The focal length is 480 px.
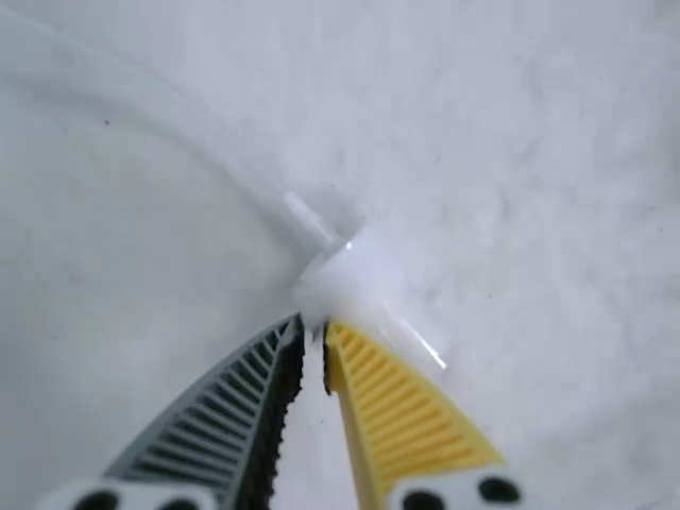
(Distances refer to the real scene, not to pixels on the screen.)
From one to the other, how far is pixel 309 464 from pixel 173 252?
3.06 inches

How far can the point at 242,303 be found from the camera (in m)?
0.143

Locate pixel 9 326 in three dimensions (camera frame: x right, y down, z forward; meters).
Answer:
(-0.106, 0.023, 0.153)

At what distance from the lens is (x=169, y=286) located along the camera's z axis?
14.5cm

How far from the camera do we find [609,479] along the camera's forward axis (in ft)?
0.457

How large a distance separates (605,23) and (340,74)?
0.067 metres

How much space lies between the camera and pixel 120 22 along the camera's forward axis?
0.134 meters

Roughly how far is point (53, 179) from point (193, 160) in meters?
0.044

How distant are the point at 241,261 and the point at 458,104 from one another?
0.245 ft

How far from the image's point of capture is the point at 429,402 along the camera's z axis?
0.306ft

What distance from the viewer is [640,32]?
119mm

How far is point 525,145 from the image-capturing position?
12.7cm

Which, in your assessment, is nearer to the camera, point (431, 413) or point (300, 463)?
point (431, 413)

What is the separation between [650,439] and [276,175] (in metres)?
0.130

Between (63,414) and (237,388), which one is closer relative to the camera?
(237,388)

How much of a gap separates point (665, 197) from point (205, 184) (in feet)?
0.407

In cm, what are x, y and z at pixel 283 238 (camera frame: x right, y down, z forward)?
(-1.7, -0.5, 13.9)

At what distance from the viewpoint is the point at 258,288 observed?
0.142 meters

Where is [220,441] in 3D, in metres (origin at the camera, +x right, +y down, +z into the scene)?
(-0.021, 0.032, 0.083)

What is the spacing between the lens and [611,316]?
13.1cm
